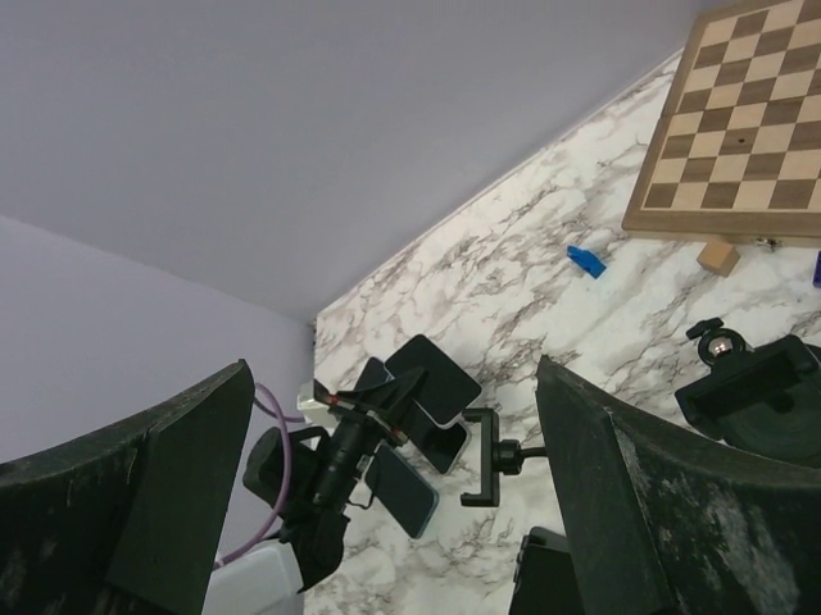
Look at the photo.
If you extend the line from the phone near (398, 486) through the wooden block near (720, 256) beyond the wooden block near (720, 256), does it keep heading left or right horizontally?
Right.
Scanning the photo from top to bottom, which of the wooden block near (720, 256) or the phone would you reach last?
The phone.
Dragging a cursor across the photo from the left edge to the right edge, which would it pass first, the wooden block near (720, 256) or the phone?
The phone.
If a ripple spread out evenly in all directions from the camera, which object would it pass first, the phone or the wooden block near (720, 256)?
The wooden block.
